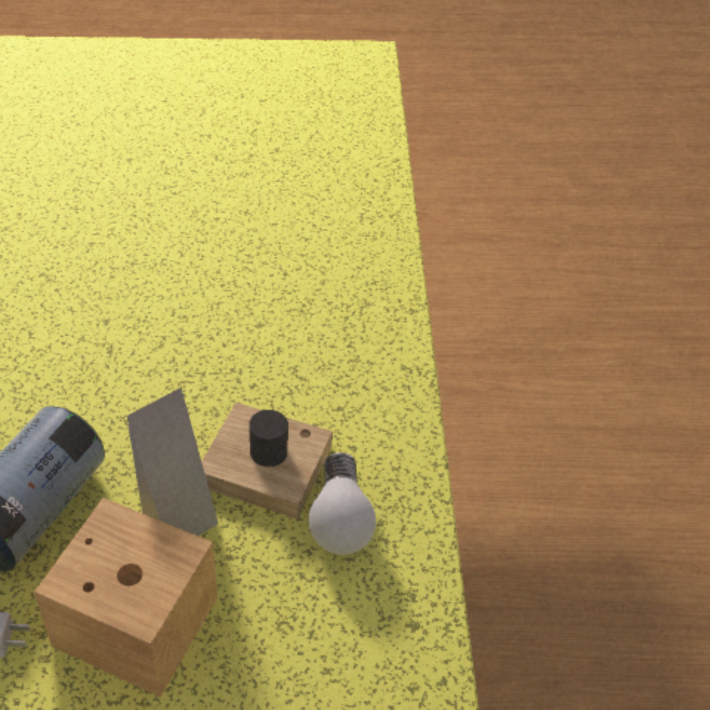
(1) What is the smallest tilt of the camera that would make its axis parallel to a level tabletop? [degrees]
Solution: 45 degrees
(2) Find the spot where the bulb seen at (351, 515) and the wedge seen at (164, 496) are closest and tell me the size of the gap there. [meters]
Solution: 0.075 meters
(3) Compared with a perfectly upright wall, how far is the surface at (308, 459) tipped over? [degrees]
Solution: 89 degrees
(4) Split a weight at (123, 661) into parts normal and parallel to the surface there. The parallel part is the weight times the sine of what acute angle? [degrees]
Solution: 90 degrees
